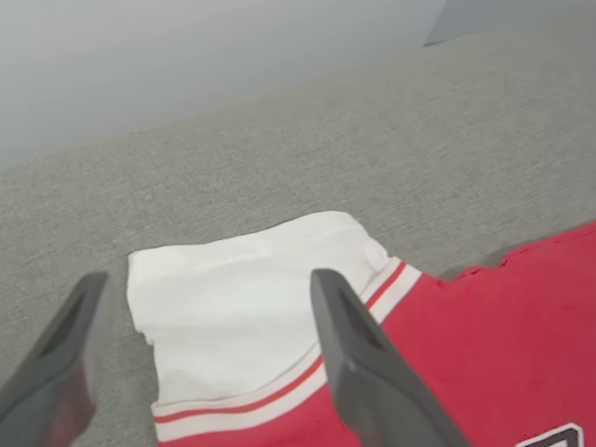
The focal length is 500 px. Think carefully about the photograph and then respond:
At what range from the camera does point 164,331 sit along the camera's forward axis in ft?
0.768

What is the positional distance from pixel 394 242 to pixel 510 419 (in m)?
0.107

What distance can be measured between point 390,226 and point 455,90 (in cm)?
14.6

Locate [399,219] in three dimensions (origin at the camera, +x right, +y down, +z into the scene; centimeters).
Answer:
(6.2, -0.3, 31.7)

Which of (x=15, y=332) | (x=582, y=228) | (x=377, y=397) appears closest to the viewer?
(x=377, y=397)

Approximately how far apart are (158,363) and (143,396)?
0.019m

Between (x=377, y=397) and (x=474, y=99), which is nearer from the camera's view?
(x=377, y=397)

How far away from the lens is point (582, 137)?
0.392 meters

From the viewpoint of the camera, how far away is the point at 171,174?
30.5 cm

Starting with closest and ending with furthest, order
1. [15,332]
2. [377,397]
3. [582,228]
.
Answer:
[377,397] → [15,332] → [582,228]

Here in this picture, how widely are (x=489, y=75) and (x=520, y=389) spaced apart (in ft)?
0.823

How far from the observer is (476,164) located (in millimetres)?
356

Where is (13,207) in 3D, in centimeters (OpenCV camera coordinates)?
(-17.0, -0.9, 27.3)

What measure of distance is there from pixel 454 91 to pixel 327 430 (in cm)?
27.4

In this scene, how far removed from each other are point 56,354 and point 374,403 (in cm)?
5.0

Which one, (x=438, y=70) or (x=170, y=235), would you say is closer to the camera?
(x=170, y=235)

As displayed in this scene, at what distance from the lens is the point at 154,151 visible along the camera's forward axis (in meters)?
0.313

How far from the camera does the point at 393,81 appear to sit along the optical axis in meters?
0.388

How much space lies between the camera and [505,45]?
438 millimetres

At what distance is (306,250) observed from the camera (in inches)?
10.79

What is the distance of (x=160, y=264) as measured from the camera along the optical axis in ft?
0.823

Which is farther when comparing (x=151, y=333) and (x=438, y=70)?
(x=438, y=70)

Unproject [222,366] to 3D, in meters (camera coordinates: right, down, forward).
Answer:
(-0.036, 0.068, 0.232)
